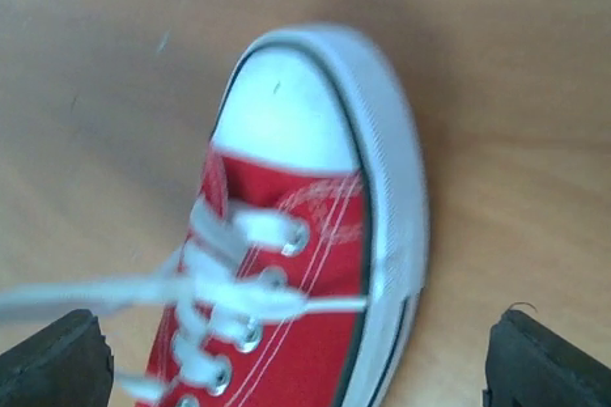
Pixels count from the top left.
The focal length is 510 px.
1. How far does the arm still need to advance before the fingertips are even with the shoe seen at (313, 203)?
65 millimeters
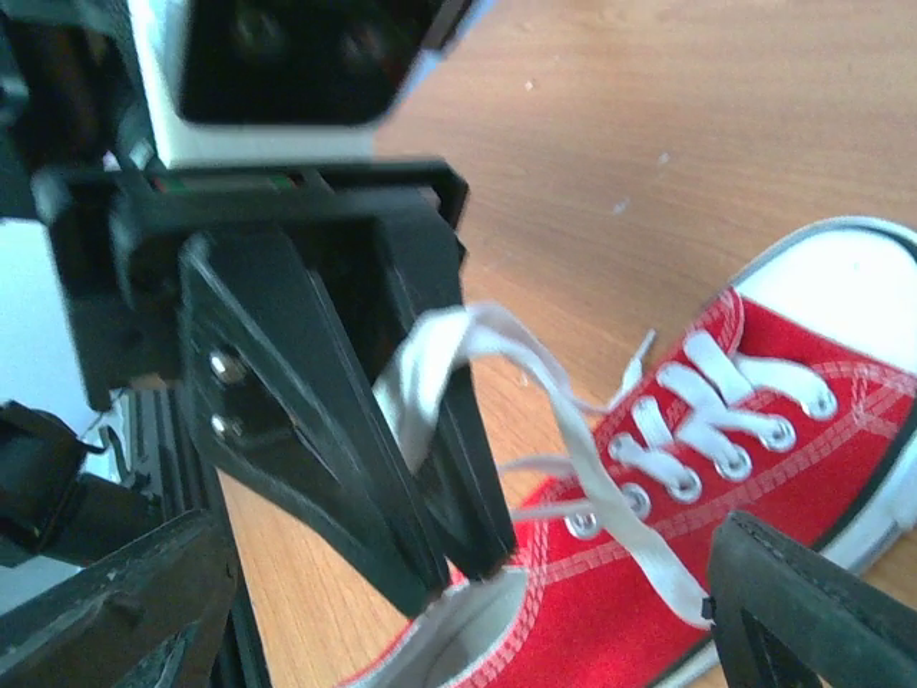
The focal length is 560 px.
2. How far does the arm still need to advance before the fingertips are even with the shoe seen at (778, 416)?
70 millimeters
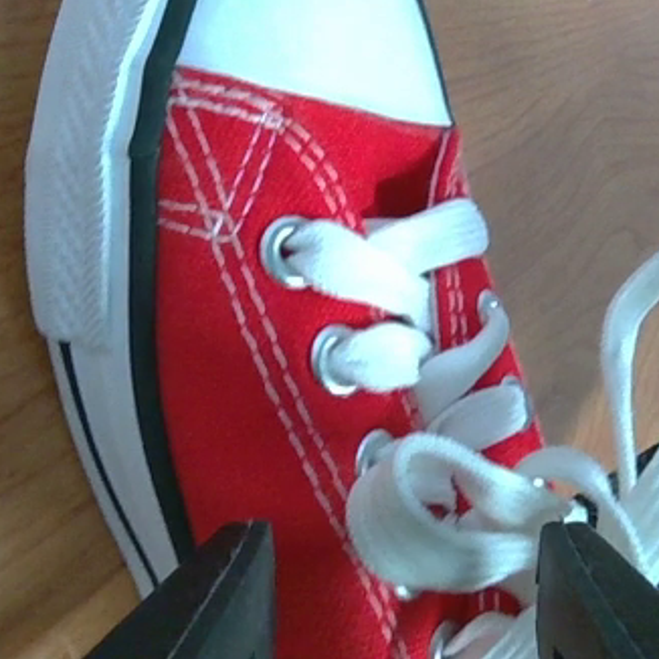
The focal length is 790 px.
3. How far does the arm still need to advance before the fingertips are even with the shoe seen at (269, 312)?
23 millimeters
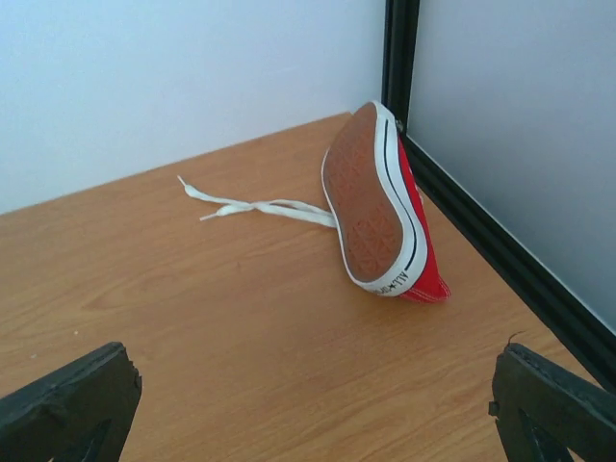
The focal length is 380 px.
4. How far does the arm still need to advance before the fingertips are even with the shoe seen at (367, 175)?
256 millimeters
